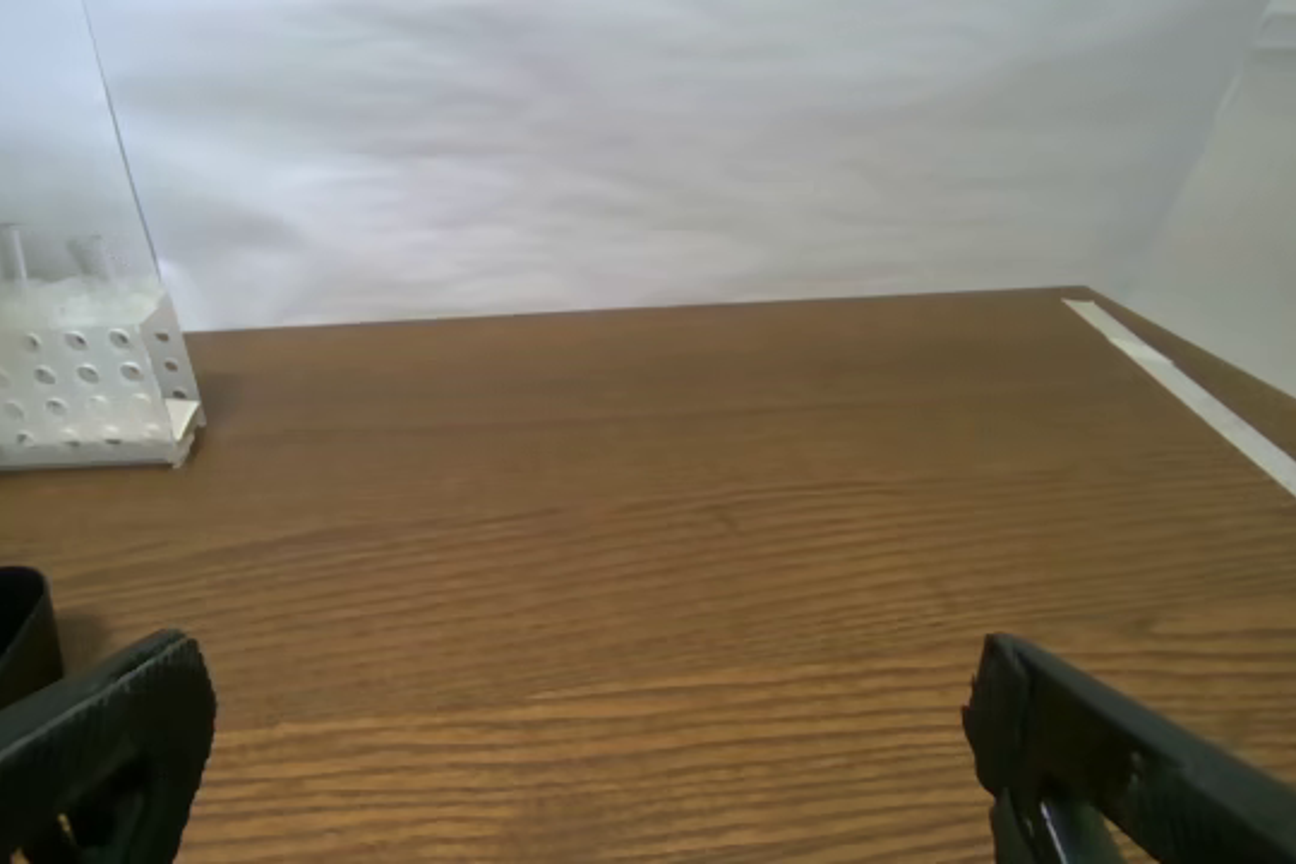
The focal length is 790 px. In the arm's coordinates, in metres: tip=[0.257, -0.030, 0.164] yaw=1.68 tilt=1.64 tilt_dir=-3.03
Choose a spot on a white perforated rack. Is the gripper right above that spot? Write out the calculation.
White perforated rack: at (1, 373)
Where the gripper would land: below the picture
Gap right in the picture ≈ -0.329 m
Gap up in the picture ≈ 0.276 m
Picture right, in the arm's axes = (cos(yaw), sin(yaw)) = (cos(1.68), sin(1.68)) = (-0.109, 0.994)
Picture up, in the arm's axes = (-sin(yaw), cos(yaw)) = (-0.994, -0.109)
Move = gap right * picture right + gap up * picture up = -0.329 * (-0.109, 0.994) + 0.276 * (-0.994, -0.109) = (-0.238, -0.357) m
New position = tip + move = (0.257, -0.030) + (-0.238, -0.357) = (0.019, -0.387) m
Distance to move = sqrt((-0.238)^2 + (-0.357)^2) = 0.429 m
Lined up (within 0.02 m)? 0.429 >= 0.02, so no
